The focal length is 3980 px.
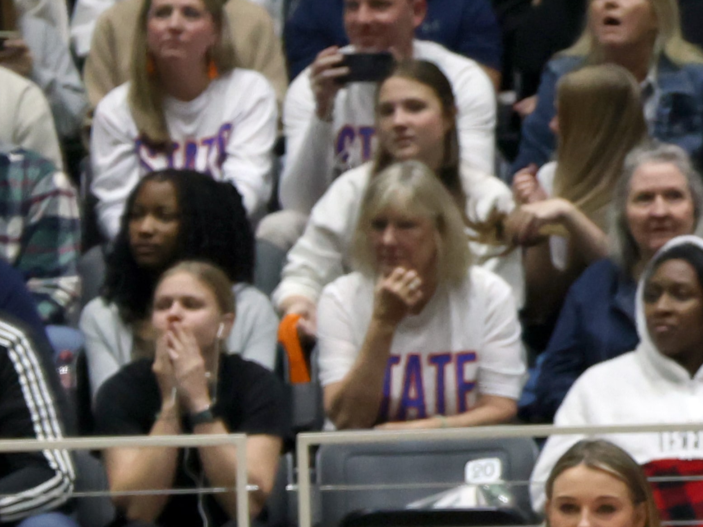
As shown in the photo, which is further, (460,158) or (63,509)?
(460,158)

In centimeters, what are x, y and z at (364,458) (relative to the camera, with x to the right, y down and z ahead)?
(3, 48, 980)

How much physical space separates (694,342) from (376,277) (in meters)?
1.08

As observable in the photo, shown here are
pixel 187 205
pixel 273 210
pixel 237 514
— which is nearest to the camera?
pixel 237 514

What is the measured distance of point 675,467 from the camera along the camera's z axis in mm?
9250

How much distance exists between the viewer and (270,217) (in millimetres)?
11872

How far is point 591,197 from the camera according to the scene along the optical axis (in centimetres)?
1104

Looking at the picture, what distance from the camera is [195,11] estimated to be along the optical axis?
12125mm

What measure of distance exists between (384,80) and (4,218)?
3.76 ft

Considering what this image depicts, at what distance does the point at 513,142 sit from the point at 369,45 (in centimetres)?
88

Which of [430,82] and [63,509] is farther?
[430,82]

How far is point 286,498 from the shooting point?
9709mm

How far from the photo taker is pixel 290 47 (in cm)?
1331

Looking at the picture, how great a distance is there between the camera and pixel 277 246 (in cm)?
1172

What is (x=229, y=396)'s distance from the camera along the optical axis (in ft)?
31.8

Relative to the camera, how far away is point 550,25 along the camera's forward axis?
1305 cm

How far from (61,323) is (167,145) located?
112cm

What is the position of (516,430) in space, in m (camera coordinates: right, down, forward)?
(0.35, 0.35, 8.41)

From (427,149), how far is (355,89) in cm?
90

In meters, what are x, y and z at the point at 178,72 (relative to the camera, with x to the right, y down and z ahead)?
(-0.53, -0.59, 12.22)

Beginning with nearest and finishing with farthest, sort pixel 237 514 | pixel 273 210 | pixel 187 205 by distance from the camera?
pixel 237 514
pixel 187 205
pixel 273 210

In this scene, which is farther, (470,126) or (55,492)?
(470,126)

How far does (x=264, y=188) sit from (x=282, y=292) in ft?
3.25
